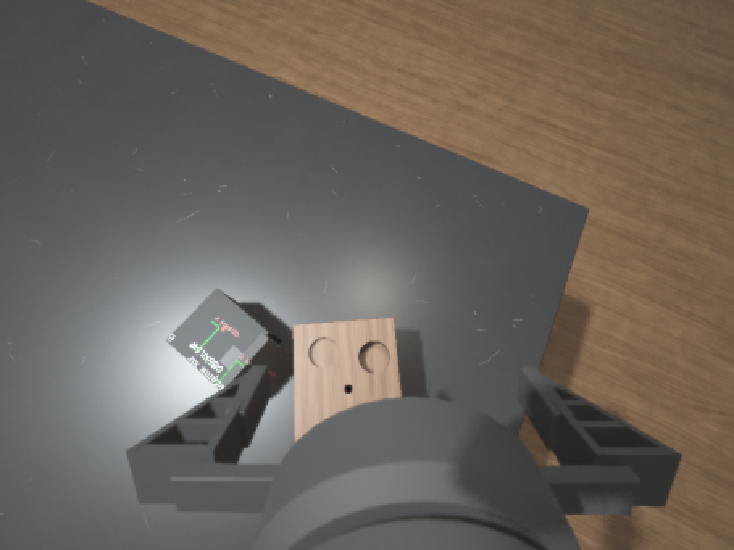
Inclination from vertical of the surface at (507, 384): 90 degrees
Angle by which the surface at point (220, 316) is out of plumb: 90 degrees
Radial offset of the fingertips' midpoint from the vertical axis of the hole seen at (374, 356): 0.02 m
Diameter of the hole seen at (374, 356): 0.03 m
